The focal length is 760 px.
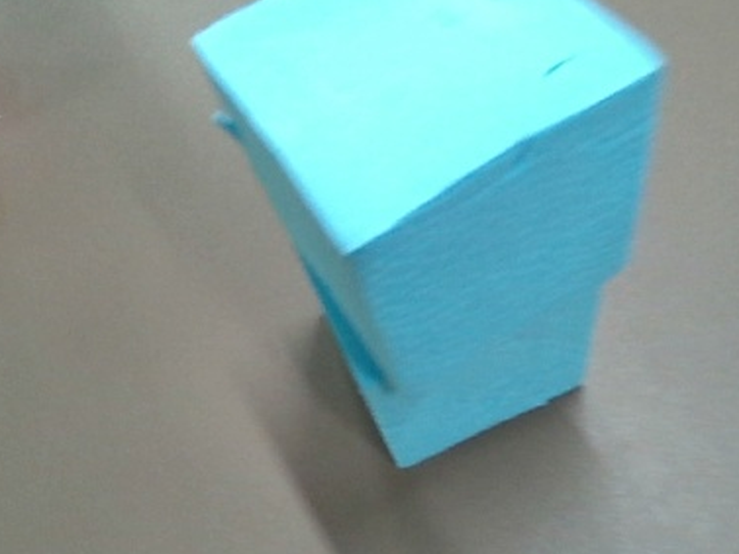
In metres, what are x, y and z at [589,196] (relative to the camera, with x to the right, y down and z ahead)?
(0.041, -0.015, 0.141)

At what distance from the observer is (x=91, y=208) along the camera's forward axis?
291 mm

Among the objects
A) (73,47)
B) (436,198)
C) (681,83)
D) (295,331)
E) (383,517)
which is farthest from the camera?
(73,47)

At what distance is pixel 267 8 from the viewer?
14.8 centimetres

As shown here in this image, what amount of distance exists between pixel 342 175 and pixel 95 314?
0.551ft

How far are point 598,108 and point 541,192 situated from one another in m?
0.017

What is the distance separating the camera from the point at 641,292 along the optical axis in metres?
0.233

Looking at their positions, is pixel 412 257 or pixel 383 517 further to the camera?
pixel 383 517

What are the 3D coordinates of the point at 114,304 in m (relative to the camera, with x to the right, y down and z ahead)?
(-0.088, 0.010, 0.264)

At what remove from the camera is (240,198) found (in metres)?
0.280

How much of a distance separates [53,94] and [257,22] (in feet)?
0.709

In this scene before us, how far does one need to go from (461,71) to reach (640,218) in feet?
0.451

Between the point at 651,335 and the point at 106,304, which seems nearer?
the point at 651,335

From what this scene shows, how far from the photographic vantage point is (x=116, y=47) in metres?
0.338

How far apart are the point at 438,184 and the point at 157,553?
15.1 cm

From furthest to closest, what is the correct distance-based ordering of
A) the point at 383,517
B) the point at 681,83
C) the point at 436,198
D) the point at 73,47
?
the point at 73,47 → the point at 681,83 → the point at 383,517 → the point at 436,198

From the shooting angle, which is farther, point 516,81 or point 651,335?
point 651,335

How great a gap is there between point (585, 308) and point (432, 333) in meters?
0.049

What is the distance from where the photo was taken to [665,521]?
195 mm

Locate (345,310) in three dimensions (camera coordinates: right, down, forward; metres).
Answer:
(-0.005, 0.007, 0.166)

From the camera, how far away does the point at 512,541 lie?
0.654 ft

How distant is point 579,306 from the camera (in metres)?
0.181

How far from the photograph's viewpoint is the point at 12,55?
348 millimetres
